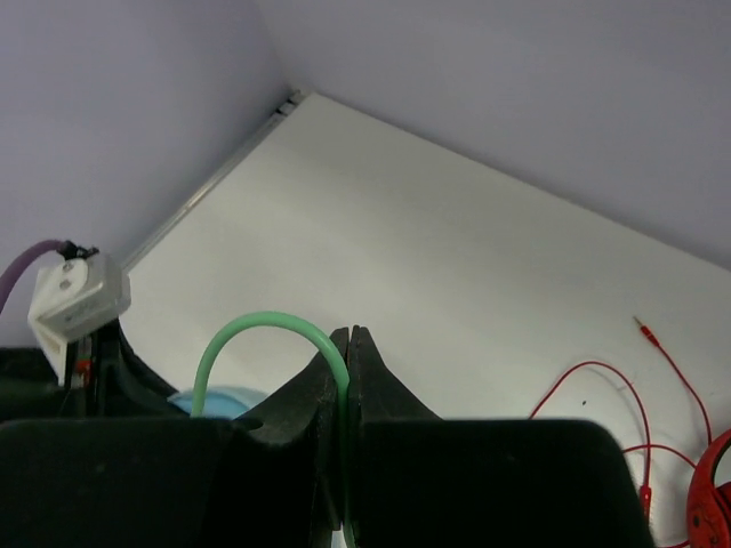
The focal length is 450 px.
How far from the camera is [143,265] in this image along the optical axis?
27.29 inches

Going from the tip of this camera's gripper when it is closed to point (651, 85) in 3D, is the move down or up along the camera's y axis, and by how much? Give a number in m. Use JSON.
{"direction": "up", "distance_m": 0.198}

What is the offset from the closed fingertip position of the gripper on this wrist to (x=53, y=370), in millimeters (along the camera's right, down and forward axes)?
(-196, 40, 136)

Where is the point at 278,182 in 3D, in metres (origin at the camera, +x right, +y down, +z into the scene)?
(-0.142, -0.151, 0.715)

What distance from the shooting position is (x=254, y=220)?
688mm

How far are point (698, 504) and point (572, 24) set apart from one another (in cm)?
44.2

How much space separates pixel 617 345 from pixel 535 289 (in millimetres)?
108

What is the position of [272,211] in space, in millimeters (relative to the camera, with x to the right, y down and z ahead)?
(-145, -100, 689)

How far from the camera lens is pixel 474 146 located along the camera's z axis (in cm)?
64.4

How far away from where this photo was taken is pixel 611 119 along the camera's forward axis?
18.43 inches

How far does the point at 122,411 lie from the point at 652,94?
522 millimetres

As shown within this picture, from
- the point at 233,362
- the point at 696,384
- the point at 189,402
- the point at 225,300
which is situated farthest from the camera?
the point at 225,300

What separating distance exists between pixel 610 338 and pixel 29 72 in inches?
29.34

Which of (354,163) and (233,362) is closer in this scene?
(233,362)

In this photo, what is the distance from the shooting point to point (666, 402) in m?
0.46

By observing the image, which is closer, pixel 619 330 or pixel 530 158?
pixel 619 330

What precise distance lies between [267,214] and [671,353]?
552 millimetres

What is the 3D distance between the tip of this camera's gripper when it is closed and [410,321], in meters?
0.42

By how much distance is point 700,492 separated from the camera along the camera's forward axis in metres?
0.38

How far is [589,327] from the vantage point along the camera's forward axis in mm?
512

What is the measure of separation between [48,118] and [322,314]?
1.415 feet

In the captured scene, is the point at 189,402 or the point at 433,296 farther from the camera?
the point at 433,296

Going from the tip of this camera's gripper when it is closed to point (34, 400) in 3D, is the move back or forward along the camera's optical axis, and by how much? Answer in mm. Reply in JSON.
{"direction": "forward", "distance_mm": 127}

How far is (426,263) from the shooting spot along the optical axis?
0.59m

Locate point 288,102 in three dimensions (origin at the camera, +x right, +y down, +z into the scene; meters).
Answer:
(-0.146, -0.323, 0.828)

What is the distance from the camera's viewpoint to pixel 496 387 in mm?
502

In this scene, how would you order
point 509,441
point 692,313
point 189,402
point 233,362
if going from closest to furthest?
point 509,441 → point 189,402 → point 692,313 → point 233,362
